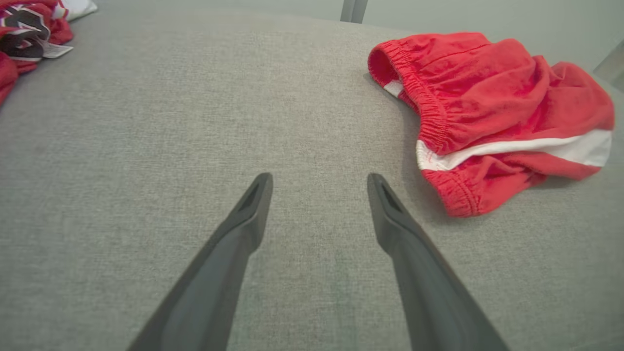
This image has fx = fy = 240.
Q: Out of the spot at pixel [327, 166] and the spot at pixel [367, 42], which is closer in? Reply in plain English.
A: Of the spot at pixel [327, 166] and the spot at pixel [367, 42], the lower depth value goes to the spot at pixel [327, 166].
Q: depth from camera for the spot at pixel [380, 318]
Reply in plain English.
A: The camera is separated from the spot at pixel [380, 318] by 12.2 cm.
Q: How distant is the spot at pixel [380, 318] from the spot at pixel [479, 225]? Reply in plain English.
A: The segment joining the spot at pixel [479, 225] and the spot at pixel [380, 318] has a length of 9.8 cm.
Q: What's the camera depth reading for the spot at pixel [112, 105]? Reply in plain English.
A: The scene depth at the spot at pixel [112, 105] is 18.0 cm.
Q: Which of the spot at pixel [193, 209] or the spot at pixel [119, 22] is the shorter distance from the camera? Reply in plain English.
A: In this photo, of the spot at pixel [193, 209] and the spot at pixel [119, 22], the one closer to the camera is the spot at pixel [193, 209].
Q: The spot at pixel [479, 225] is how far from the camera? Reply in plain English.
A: The camera is separated from the spot at pixel [479, 225] by 16.3 cm.
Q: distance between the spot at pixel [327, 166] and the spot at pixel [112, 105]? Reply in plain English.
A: Measured point to point, the spot at pixel [327, 166] and the spot at pixel [112, 105] are 17.3 cm apart.
